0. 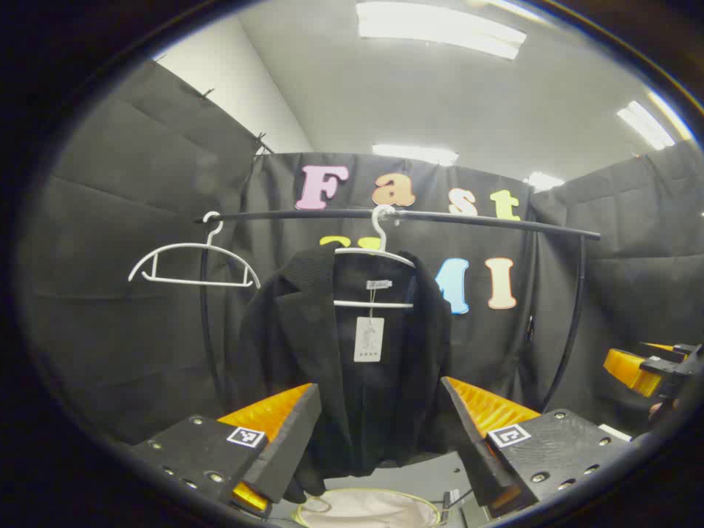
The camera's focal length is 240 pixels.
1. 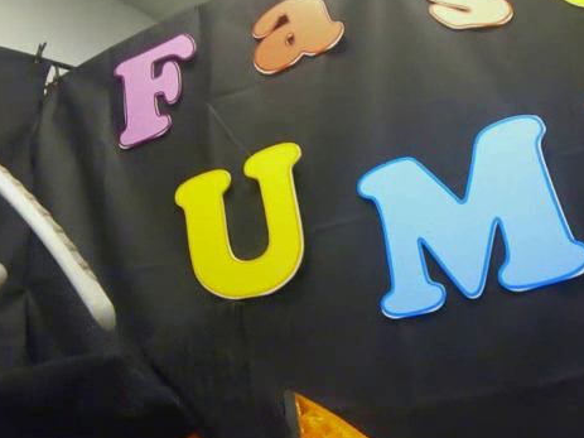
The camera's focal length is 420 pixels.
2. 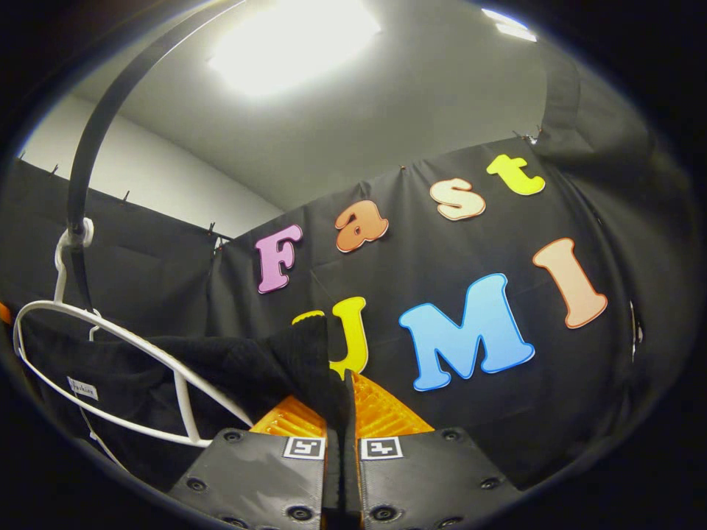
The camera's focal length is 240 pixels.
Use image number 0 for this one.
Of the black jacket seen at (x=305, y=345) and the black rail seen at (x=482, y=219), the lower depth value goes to the black jacket.
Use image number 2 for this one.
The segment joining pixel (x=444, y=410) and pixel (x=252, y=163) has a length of 95.5 inches.
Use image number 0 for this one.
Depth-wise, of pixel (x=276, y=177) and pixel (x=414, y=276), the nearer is pixel (x=414, y=276).
